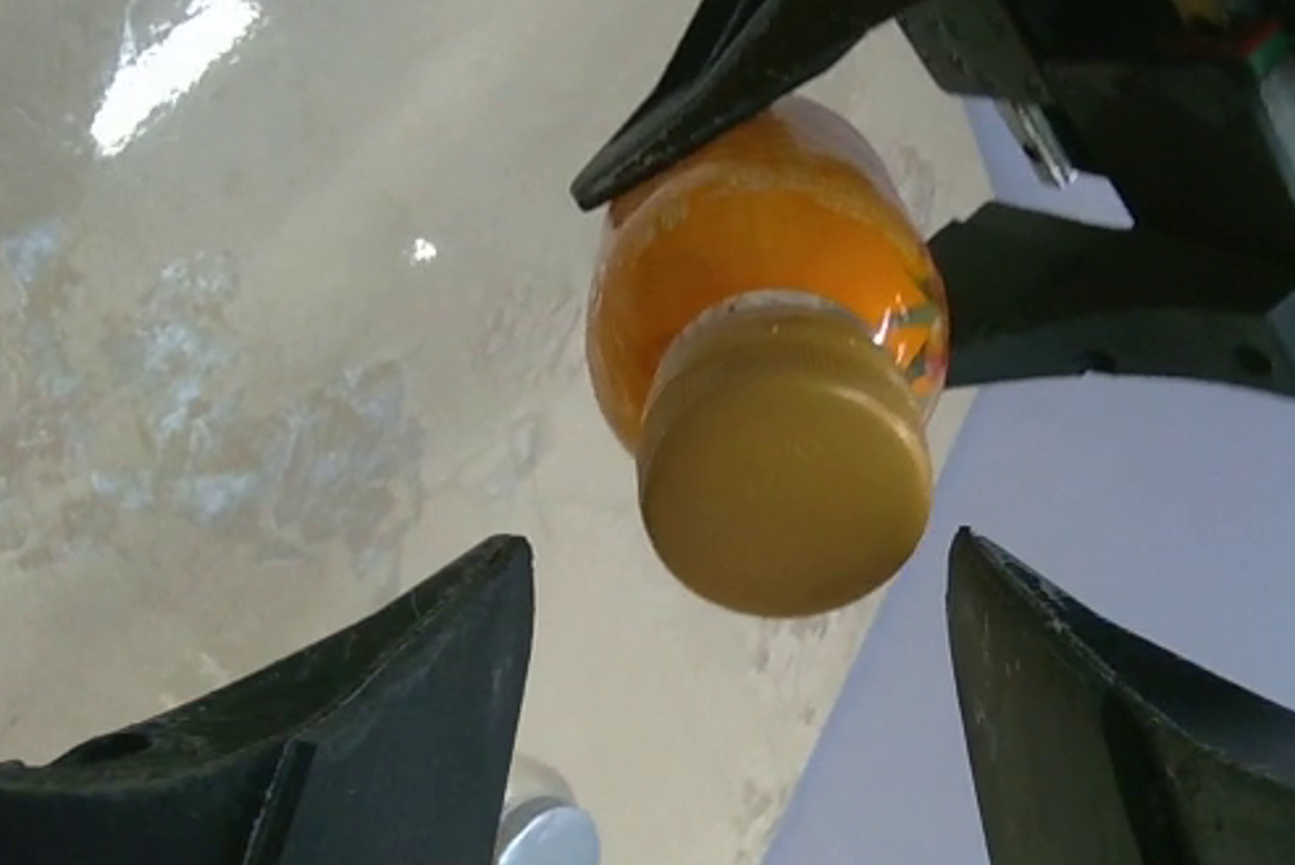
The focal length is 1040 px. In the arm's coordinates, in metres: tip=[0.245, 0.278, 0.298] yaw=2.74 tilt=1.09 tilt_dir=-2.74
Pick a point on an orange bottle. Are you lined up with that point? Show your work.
Orange bottle: at (768, 306)
Spot straight below the gripper: (736, 558)
Error right in the image ≈ 0.001 m
Error up in the image ≈ 0.036 m
Image right, in the arm's axes = (cos(yaw), sin(yaw)) = (cos(2.74), sin(2.74)) = (-0.920, 0.391)
Image up, in the arm's axes = (-sin(yaw), cos(yaw)) = (-0.391, -0.920)
Move = error right × image right + error up × image up = 0.001 × (-0.920, 0.391) + 0.036 × (-0.391, -0.920) = (-0.015, -0.033) m
Goal = tip + move = (0.245, 0.278) + (-0.015, -0.033) = (0.230, 0.245) m
Length of the move = √((-0.015)² + (-0.033)²) = 0.036 m
Lined up (within 0.02 m)? 0.036 ≥ 0.02, so no
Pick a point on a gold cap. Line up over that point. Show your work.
Gold cap: at (786, 482)
Spot straight below the gripper: (736, 558)
Error right in the image ≈ -0.008 m, after correcting for the viewing angle (in raw pixels, the point is right of the landing spot)
Error up in the image ≈ 0.015 m
Image right, in the arm's axes = (cos(yaw), sin(yaw)) = (cos(2.74), sin(2.74)) = (-0.920, 0.391)
Image up, in the arm's axes = (-sin(yaw), cos(yaw)) = (-0.391, -0.920)
Move = error right × image right + error up × image up = -0.008 × (-0.920, 0.391) + 0.015 × (-0.391, -0.920) = (0.001, -0.017) m
Goal = tip + move = (0.245, 0.278) + (0.001, -0.017) = (0.246, 0.261) m
Length of the move = √(0.001² + (-0.017)²) = 0.017 m
Lined up before the move (within 0.02 m)? 0.017 < 0.02, so yes
